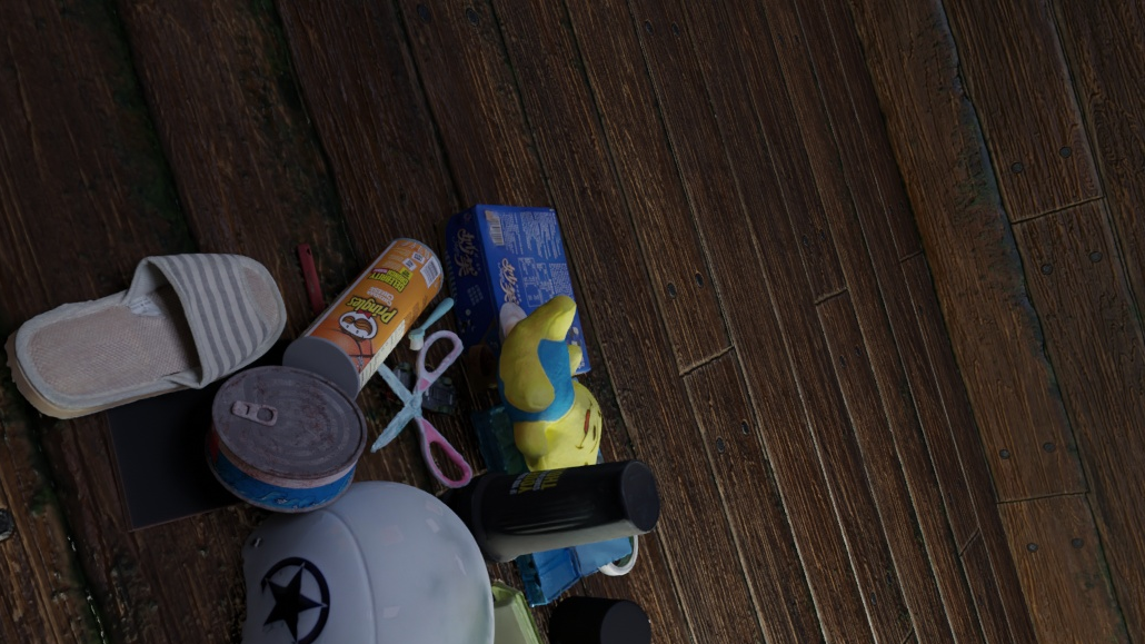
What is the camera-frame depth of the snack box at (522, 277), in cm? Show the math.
Edge pixels: (452, 215), (491, 386)
Actual span across the view ≈ 20.6 cm
Span in the image = sqrt((491 - 452)^2 + (386 - 215)^2) = 175 px
Focal length ≈ 1020 px
Distance from the camera = focal length * actual span / span in the image = 1020 * 20.6 / 175 = 120.1 cm
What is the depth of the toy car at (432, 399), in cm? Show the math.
Edge pixels: (392, 370), (457, 391)
Actual span across the view ≈ 7.2 cm
Span in the image = sqrt((457 - 392)^2 + (391 - 370)^2) = 68 px
Distance from the camera = focal length * actual span / span in the image = 1020 * 7.2 / 68 = 108.0 cm
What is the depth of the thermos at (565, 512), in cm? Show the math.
Edge pixels: (462, 520), (657, 481)
Actual span across the view ≈ 20.1 cm
Span in the image = sqrt((657 - 462)^2 + (520 - 481)^2) = 199 px
Distance from the camera = focal length * actual span / span in the image = 1020 * 20.1 / 199 = 103.0 cm
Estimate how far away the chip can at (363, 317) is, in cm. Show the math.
Edge pixels: (422, 242), (317, 374)
Actual span across the view ≈ 16.2 cm
Span in the image = sqrt((422 - 317)^2 + (374 - 242)^2) = 169 px
Distance from the camera = focal length * actual span / span in the image = 1020 * 16.2 / 169 = 97.8 cm
